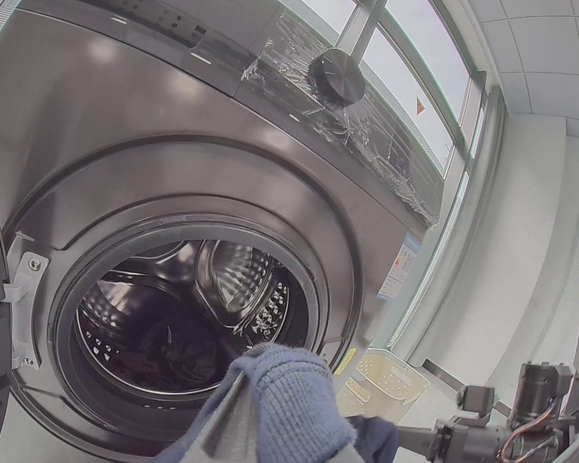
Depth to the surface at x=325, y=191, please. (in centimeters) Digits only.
25.5
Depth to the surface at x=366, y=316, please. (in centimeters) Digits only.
35.8
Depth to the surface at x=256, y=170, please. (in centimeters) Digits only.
21.8
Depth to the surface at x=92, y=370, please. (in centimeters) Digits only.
21.5
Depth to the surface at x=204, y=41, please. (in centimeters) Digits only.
15.3
